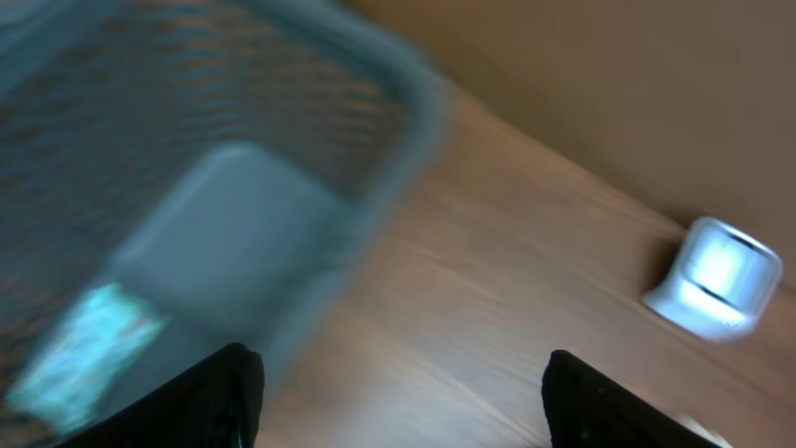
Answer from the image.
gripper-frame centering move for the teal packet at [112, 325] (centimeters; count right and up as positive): (-30.0, -20.6)
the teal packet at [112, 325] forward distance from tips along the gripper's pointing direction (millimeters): 258
